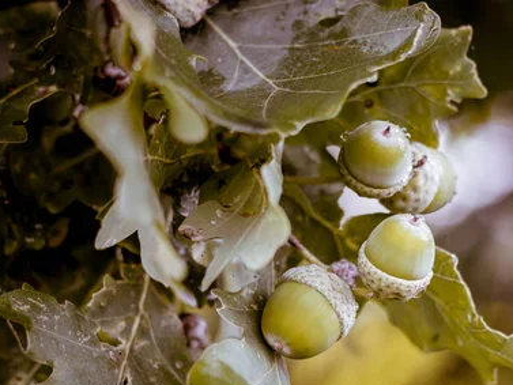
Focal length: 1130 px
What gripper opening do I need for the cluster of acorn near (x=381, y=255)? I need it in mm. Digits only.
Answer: 33
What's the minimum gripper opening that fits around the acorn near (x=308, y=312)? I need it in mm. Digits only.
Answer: 18
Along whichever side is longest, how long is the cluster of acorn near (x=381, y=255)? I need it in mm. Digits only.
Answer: 55
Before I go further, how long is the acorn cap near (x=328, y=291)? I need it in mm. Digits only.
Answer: 17
